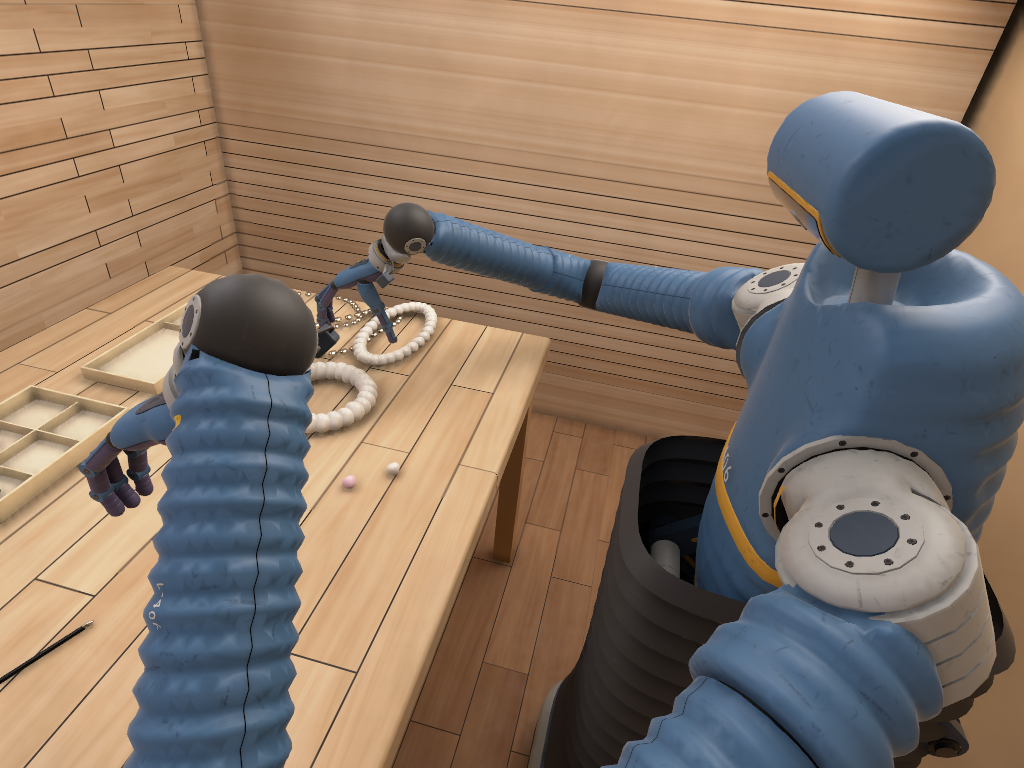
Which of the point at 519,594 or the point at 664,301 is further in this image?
the point at 519,594

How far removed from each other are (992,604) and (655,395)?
5.172 ft

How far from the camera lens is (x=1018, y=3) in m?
1.494

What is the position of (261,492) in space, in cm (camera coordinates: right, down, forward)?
(-15.0, 6.5, 35.6)

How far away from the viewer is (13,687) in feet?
2.166

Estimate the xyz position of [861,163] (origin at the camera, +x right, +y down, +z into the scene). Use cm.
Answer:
(25.5, -16.1, 43.6)

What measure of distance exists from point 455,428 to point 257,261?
165.0 centimetres

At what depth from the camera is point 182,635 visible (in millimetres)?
325

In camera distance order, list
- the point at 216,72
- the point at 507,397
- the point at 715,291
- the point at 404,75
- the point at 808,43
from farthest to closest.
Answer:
the point at 216,72, the point at 404,75, the point at 808,43, the point at 507,397, the point at 715,291

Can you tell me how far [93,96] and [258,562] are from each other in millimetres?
1848

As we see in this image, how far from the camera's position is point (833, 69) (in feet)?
5.260

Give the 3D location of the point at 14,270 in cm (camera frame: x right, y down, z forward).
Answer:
(-126.1, -28.8, 151.2)

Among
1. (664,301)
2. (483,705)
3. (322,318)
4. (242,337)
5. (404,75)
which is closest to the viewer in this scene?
(242,337)

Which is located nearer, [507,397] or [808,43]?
[507,397]

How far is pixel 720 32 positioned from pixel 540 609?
5.430 feet

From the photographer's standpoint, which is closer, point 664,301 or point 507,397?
point 664,301

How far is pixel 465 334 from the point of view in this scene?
1410mm

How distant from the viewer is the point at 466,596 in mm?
1675

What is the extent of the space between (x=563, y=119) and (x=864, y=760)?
1799 mm

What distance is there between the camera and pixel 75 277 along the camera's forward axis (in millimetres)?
1684

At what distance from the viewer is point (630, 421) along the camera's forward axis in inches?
92.39

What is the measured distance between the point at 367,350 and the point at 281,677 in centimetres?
101.5

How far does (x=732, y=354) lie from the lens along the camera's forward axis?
2099 mm
